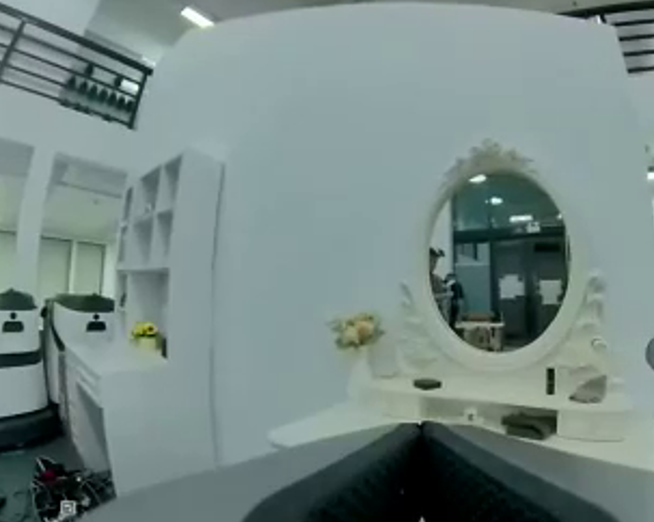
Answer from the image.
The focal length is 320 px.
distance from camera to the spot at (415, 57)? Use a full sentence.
In camera coordinates, the spot at (415, 57) has a depth of 3.9 feet.

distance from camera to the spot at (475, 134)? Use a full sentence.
In camera coordinates, the spot at (475, 134) has a depth of 3.3 feet.

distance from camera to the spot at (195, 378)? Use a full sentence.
In camera coordinates, the spot at (195, 378) has a depth of 6.0 feet.

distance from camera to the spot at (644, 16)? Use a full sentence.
In camera coordinates, the spot at (644, 16) has a depth of 5.7 feet.

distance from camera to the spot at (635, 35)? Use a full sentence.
In camera coordinates, the spot at (635, 35) has a depth of 5.9 feet.

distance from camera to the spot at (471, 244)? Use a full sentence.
In camera coordinates, the spot at (471, 244) has a depth of 3.3 feet.

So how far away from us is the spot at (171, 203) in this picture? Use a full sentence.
In this image, the depth of the spot at (171, 203) is roughly 6.2 feet.

